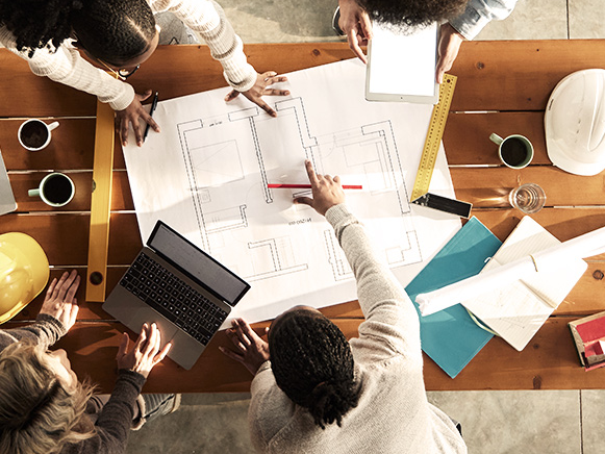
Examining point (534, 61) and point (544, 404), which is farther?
point (544, 404)

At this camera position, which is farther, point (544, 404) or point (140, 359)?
point (544, 404)

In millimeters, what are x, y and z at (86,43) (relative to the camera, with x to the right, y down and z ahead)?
(-431, -367, 1385)

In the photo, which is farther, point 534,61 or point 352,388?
point 534,61

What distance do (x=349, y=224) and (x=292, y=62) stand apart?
1.42 ft

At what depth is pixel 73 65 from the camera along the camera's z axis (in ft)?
5.09

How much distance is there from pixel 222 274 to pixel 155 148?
13.7 inches

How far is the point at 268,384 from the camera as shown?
158 cm

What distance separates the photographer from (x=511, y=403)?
253cm

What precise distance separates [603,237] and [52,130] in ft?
4.35

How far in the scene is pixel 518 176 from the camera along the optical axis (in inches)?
68.9

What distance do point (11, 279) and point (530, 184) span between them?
122 cm

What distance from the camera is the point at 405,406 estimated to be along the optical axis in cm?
152

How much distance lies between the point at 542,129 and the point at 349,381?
80 cm

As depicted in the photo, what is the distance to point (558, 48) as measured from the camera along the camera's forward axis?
1.75 metres

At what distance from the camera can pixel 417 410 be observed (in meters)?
1.55

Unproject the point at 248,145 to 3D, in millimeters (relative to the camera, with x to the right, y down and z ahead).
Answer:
(-134, -201, 1726)

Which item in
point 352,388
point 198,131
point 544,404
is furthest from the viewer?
point 544,404

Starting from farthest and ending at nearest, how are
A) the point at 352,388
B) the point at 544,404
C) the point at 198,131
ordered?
the point at 544,404
the point at 198,131
the point at 352,388

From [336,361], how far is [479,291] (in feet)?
1.38

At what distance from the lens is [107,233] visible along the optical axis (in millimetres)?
1705

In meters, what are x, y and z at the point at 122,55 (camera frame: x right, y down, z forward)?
(-0.36, -0.35, 1.41)

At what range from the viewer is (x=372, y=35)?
5.29ft
